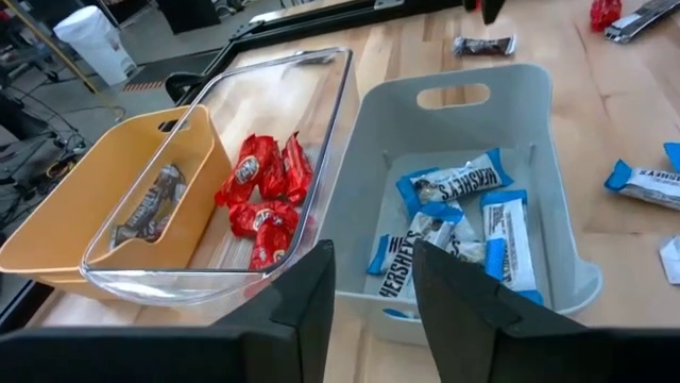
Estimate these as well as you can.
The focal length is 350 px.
1. Say the depth of the surface at 86,190.
362 mm
2. What depth does the camera see the surface at 422,173 at?
299 mm
3. Between the surface at 89,30 and the surface at 386,312, which is further from where the shot was taken?
The surface at 89,30
4. Tell me the distance from the viewpoint to the surface at 574,280.
172 mm
5. Check whether the distance from the camera to the surface at 139,40 exceeds 2000 mm.
Yep
6. Camera-to-surface at 224,50 range?
657 mm
7. The surface at 86,190 is how far from the surface at 386,312?
349 mm
